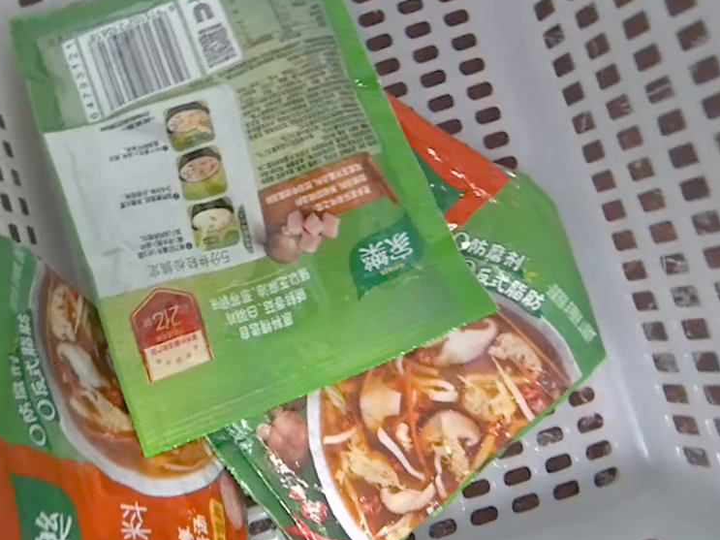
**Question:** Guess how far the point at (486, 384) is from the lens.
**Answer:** 10.6 in

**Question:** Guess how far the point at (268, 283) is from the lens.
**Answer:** 9.1 in

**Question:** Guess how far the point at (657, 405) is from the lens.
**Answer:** 11.2 in

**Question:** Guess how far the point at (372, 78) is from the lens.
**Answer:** 10.1 in

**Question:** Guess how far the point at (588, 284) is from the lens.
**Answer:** 11.6 in

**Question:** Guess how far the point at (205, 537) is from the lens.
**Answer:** 8.0 in

